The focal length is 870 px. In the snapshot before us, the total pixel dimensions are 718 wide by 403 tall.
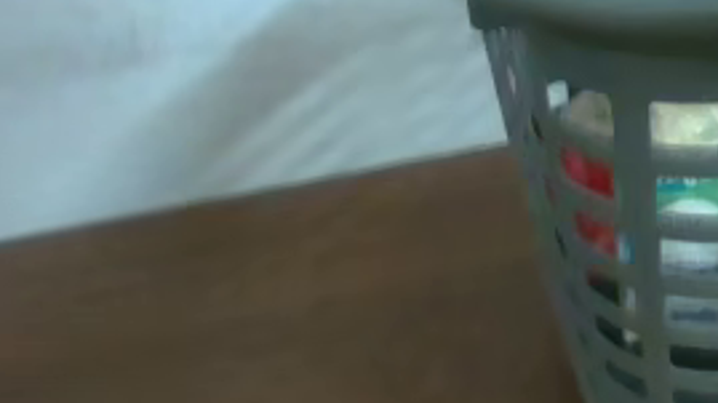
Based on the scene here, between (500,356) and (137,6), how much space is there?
0.340 metres

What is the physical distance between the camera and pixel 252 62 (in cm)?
64.7

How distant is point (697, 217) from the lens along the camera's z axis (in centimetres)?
22.7

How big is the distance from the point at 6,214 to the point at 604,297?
1.803 ft

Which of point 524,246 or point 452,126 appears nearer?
point 524,246

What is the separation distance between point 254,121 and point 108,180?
0.119m

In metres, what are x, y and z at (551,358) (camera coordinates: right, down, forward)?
(0.108, 0.088, 0.474)

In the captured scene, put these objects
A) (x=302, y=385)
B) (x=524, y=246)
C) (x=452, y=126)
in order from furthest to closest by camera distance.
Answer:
(x=452, y=126) > (x=524, y=246) > (x=302, y=385)

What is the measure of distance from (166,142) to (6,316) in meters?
0.161

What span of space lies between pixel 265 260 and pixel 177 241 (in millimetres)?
80

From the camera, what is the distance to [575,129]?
228 millimetres

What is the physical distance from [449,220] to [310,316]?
12.3 cm

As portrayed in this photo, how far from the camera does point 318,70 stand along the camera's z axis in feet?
2.136

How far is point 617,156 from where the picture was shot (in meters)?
0.217

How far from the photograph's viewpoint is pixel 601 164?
22.8 centimetres

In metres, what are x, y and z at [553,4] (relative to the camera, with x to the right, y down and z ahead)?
(0.041, -0.041, 0.180)

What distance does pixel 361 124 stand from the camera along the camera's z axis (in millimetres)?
673

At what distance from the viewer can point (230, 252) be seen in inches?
25.14

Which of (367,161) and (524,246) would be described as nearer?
(524,246)

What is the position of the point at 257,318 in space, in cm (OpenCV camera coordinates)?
(-6.1, 7.5, 56.7)

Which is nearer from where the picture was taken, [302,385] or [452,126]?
[302,385]

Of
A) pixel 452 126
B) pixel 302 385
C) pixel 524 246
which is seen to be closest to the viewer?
pixel 302 385

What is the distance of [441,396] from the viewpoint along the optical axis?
1.546 feet
